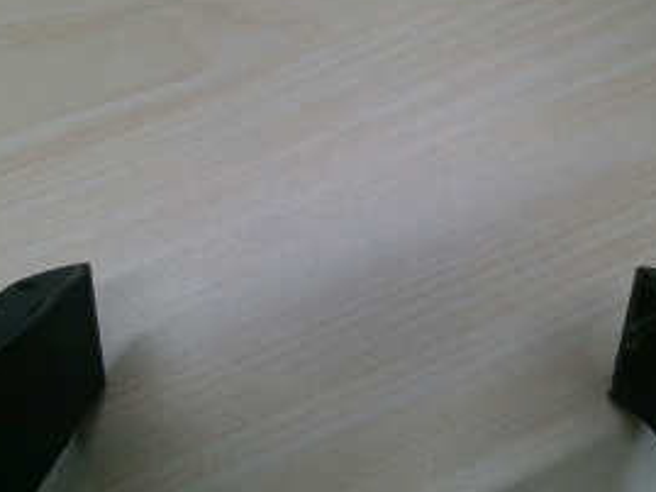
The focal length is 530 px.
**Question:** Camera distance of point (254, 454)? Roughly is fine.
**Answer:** 10 centimetres

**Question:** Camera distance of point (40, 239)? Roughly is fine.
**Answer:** 12 centimetres

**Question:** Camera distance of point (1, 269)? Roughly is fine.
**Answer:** 12 centimetres

